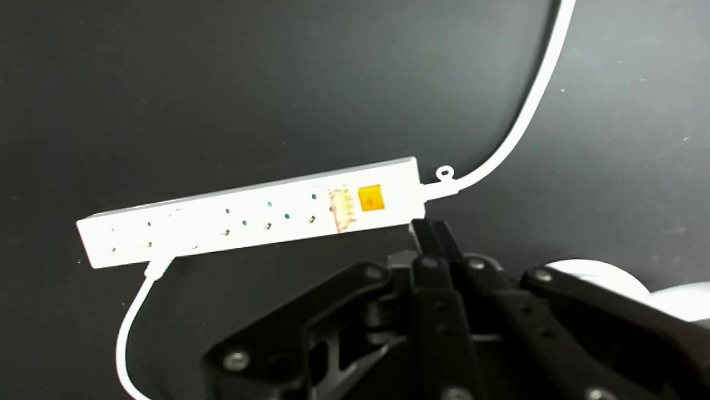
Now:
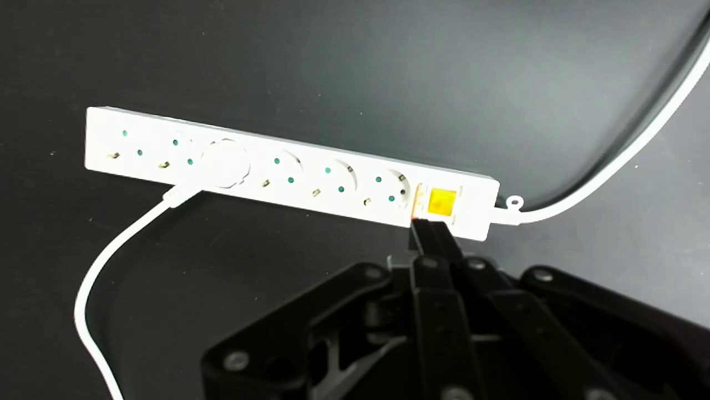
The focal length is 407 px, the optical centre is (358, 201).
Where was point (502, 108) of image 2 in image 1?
[403, 88]
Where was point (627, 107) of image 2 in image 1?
[525, 37]
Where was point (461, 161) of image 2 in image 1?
[386, 151]
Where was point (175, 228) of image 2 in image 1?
[183, 293]
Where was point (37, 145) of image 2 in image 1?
[66, 260]
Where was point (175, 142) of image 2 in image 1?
[149, 224]
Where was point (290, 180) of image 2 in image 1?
[244, 223]
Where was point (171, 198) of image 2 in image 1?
[153, 272]
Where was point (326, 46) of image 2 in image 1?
[232, 98]
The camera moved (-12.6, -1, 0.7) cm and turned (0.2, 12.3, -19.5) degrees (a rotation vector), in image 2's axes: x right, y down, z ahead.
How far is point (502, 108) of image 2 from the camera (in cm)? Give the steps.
In image 1: (403, 88)
Lens distortion: small
Corrected for the turn = (403, 88) rotated by (-0.2, -12.3, 19.5) degrees = (352, 97)
Shift in x = 352 − 502 = -150 px
Pixels from centre = 352 − 358 = -6 px
Depth = (focal length × move right − pixels from centre × move ahead) / shift = (407 × (-12.6) − (-6) × 0.7) / (-150) = (-5128.2 − (-4.2)) / (-150) = -5124 / (-150) = 34.2 cm
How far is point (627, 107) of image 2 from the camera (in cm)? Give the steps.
In image 1: (525, 37)
Lens distortion: small
Corrected for the turn = (525, 37) rotated by (-0.2, -12.3, 19.5) degrees = (472, 97)
Shift in x = 472 − 627 = -155 px
Pixels from centre = 472 − 358 = 114 px
Depth = (focal length × move right − pixels from centre × move ahead) / shift = (407 × (-12.6) − 114 × 0.7) / (-155) = (-5128.2 − 79.8) / (-155) = -5208 / (-155) = 33.6 cm
